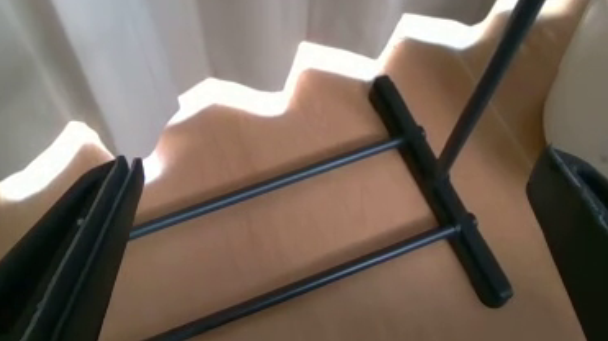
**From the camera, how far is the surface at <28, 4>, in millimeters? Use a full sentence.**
Measured from the camera, the surface at <28, 4> is 590 millimeters away.

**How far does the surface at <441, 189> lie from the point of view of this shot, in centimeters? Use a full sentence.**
The distance from the camera to the surface at <441, 189> is 80.6 centimeters.

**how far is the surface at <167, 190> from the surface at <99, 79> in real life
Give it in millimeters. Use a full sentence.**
distance from the surface at <99, 79> to the surface at <167, 190> is roughly 244 millimeters

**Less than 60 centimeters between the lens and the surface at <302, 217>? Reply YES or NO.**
NO

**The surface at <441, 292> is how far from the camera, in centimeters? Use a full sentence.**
Along the camera's viewing axis, the surface at <441, 292> is 76.2 centimeters out.

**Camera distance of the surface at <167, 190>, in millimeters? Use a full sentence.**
The distance between the lens and the surface at <167, 190> is 830 millimeters.

